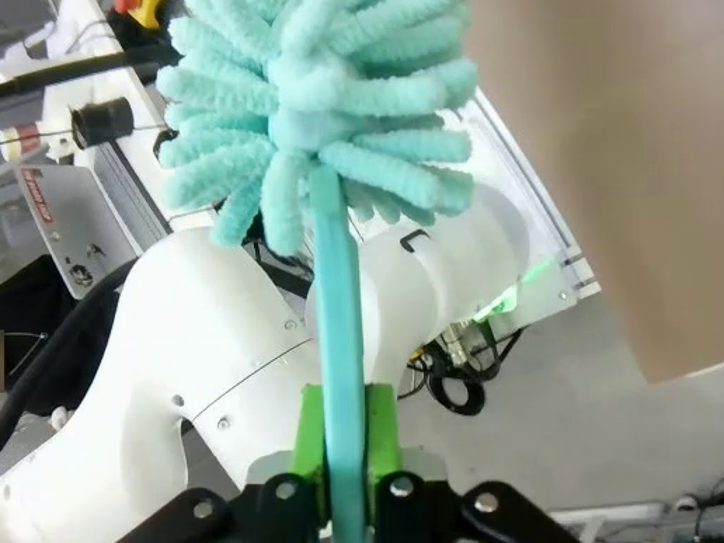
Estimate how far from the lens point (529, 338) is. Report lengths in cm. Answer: ~144.1 cm
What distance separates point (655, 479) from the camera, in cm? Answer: ~127.3 cm
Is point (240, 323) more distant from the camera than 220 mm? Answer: Yes
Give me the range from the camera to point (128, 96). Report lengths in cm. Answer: ~82.1 cm
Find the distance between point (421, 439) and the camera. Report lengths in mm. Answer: ~1906 mm
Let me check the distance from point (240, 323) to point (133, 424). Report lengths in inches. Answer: ~3.9 in
